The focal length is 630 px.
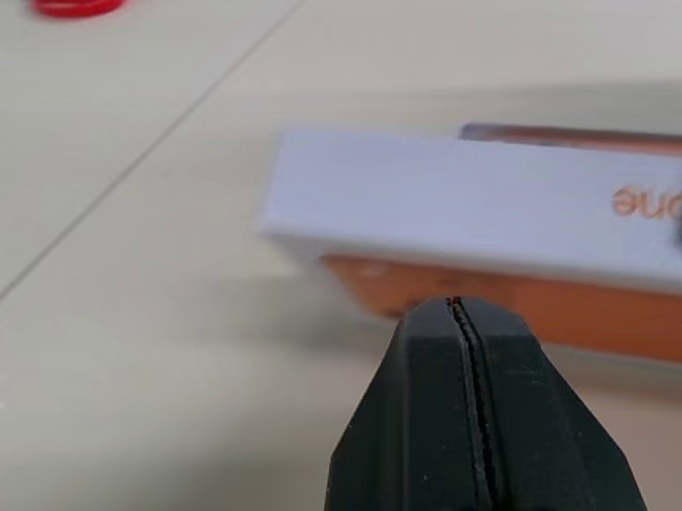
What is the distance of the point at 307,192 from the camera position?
15.5 cm

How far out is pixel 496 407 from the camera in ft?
0.212

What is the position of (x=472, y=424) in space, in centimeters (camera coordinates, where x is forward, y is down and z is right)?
(6.3, 1.7, 1.3)

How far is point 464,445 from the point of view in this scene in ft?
0.200

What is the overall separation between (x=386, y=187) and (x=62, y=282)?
17.1 cm

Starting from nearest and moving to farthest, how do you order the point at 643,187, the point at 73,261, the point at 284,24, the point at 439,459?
the point at 439,459
the point at 643,187
the point at 73,261
the point at 284,24

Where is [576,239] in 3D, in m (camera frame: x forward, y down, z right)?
(0.129, -0.003, 0.050)

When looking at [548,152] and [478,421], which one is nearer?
[478,421]

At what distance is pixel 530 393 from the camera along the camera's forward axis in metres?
0.066

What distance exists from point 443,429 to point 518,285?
0.092 meters

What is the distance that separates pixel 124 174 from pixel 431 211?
219 mm

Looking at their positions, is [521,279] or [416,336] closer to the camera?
[416,336]

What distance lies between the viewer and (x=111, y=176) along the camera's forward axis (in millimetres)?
319

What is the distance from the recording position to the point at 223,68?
1.309 feet

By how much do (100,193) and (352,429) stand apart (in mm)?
269

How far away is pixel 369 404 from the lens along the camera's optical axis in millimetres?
71

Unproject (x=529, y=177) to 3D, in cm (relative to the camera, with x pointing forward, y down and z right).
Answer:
(13.6, -1.7, 4.2)

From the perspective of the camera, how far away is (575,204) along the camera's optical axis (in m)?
0.131

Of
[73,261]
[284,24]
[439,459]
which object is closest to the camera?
[439,459]

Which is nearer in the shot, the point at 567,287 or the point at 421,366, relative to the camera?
the point at 421,366

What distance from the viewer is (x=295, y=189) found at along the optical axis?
15.7cm

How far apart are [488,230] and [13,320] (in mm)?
197
